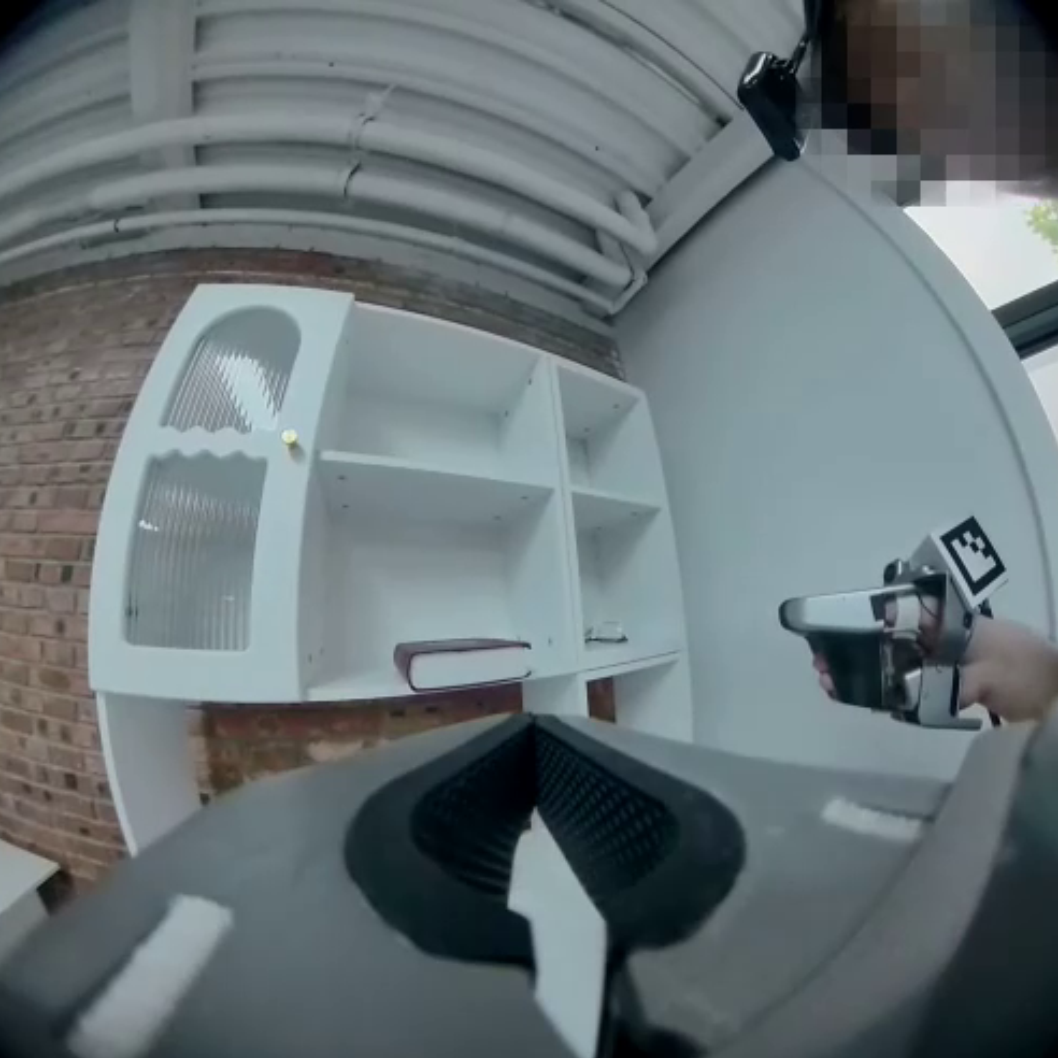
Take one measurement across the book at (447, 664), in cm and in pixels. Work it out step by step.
Actual size ≈ 15.9 cm
Endpoints: (399, 668), (528, 658)
Size in the image = √((528 - 399)² + (668 - 658)²) = 129 px
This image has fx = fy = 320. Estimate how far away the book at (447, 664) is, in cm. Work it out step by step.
Distance = focal length · actual size / size in the image = 320 · 15.9 / 129 = 39.4 cm
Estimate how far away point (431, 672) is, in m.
0.35
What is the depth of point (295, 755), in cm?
50.8
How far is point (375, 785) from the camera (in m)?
0.06
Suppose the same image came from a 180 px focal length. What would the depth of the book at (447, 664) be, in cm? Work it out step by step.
Distance = focal length · actual size / size in the image = 180 · 15.9 / 129 = 22.2 cm
